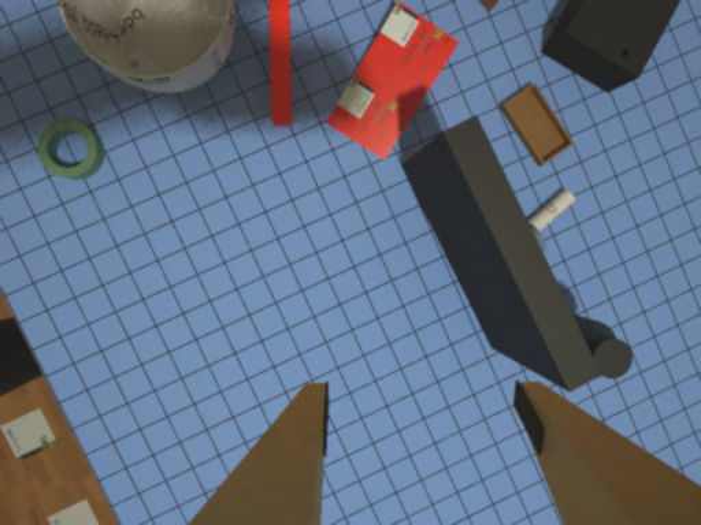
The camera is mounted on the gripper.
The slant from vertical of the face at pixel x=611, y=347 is 89 deg.
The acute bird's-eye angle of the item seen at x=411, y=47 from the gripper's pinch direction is 58 deg.
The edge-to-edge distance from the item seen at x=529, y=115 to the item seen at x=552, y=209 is 1.2 in.
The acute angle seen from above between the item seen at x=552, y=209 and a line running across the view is 41 deg.
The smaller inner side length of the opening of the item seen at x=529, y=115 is 1.2 in.
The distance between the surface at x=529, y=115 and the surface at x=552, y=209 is 3.5 in.
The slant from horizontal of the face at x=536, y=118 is 0 deg.
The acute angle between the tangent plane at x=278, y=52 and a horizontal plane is 0 deg.
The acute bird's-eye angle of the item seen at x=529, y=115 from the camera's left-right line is 55 deg.
